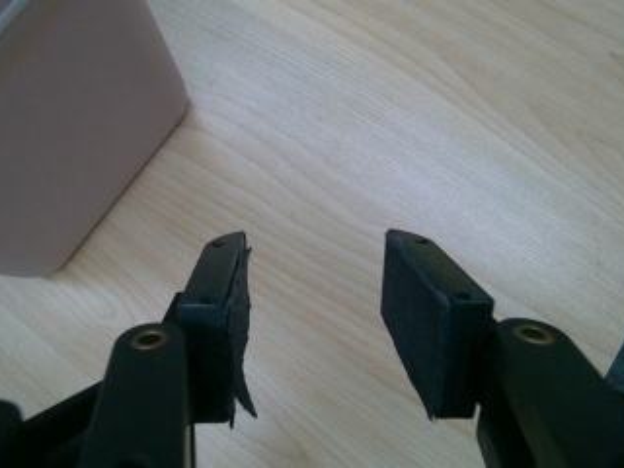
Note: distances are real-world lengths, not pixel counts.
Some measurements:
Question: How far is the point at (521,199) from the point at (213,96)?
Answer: around 18.9 centimetres

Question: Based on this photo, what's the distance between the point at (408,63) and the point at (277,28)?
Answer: around 8.5 centimetres

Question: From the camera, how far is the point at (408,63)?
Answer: around 26.1 centimetres

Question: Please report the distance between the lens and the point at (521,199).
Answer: around 24.2 centimetres

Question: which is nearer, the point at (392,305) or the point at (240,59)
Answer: the point at (392,305)

